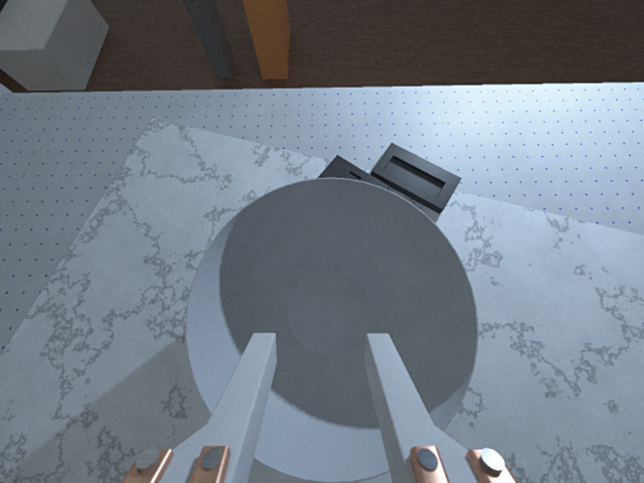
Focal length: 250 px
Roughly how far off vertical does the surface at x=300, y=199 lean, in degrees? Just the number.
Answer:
9
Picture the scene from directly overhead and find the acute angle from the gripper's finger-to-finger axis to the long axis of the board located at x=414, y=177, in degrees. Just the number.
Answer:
34
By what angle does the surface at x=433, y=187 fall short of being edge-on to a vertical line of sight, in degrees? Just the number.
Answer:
89
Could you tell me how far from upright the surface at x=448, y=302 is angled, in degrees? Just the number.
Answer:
12
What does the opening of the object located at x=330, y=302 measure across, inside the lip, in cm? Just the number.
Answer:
20.8
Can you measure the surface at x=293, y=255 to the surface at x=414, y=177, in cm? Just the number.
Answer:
19.0
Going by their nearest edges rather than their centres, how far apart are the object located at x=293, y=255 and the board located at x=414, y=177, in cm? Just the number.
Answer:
9.3
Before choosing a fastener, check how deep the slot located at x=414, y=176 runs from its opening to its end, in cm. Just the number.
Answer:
0.5
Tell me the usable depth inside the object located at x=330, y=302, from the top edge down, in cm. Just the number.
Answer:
10.2
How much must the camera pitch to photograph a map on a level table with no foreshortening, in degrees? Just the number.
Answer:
18
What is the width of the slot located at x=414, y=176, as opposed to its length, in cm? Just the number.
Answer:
2.7
